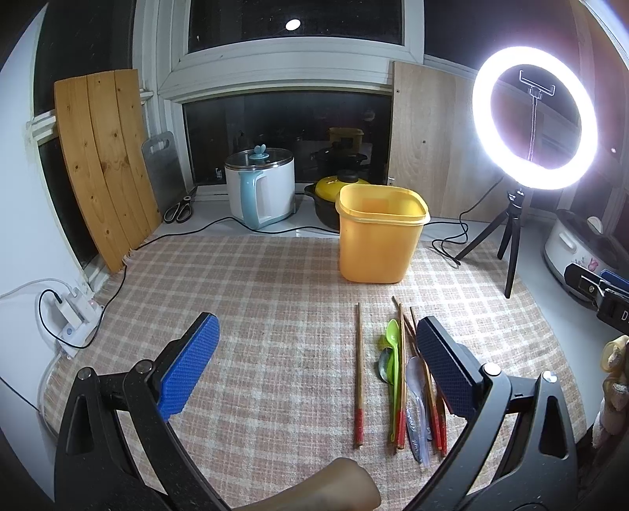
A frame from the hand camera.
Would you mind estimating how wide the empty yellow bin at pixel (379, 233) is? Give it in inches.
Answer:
About 5.0 inches
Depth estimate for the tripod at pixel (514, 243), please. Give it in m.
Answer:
About 0.351 metres
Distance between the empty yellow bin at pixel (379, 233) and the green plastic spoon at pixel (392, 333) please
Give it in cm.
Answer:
About 14.6 centimetres
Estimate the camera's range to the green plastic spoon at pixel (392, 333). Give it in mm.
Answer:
About 314 millimetres
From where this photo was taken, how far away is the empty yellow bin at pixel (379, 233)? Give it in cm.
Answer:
About 34.5 centimetres
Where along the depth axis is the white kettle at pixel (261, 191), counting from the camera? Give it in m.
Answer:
About 0.507 metres
